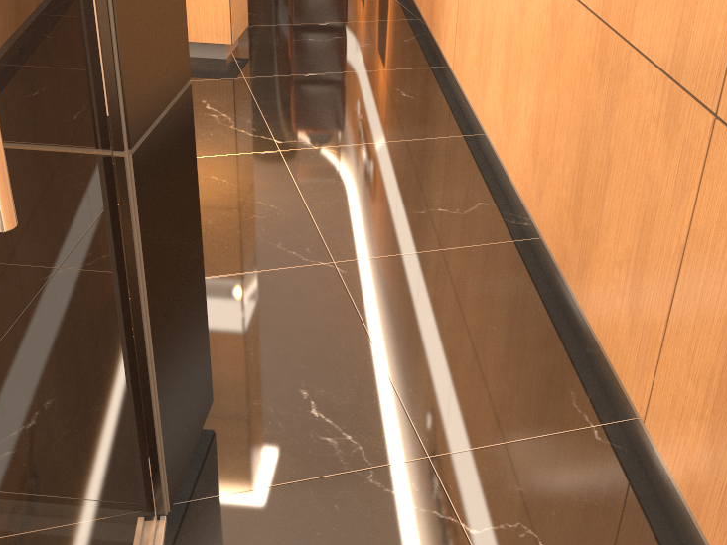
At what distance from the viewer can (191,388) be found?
2.11 meters

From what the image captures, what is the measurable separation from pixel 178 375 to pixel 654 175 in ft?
4.01

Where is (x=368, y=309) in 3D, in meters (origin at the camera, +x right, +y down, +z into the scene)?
(0.02, 0.12, 2.84)

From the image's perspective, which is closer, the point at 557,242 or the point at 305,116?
the point at 557,242

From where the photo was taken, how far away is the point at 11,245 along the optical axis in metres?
0.97

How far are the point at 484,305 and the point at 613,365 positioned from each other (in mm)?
555

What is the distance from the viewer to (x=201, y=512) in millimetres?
2089

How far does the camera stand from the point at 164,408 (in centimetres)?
190

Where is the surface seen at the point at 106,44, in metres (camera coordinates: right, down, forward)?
(-0.42, -0.38, 1.45)

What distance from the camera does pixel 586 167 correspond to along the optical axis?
2.60 metres

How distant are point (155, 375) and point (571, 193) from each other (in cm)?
149

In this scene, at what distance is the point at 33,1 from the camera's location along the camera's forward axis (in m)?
1.06

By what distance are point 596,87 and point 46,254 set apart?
5.97 ft

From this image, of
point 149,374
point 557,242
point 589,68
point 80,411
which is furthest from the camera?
point 557,242

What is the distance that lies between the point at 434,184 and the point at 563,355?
1.22m

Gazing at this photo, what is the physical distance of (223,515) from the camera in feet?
6.83

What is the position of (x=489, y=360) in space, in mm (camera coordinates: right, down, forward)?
(373, 262, 2619)

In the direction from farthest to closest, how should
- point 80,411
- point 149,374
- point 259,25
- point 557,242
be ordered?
point 259,25 > point 557,242 > point 149,374 > point 80,411

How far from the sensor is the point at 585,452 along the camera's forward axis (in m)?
2.29

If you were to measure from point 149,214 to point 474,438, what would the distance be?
1.09 meters

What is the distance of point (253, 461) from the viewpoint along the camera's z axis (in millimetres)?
2237

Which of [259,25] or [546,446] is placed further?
[259,25]
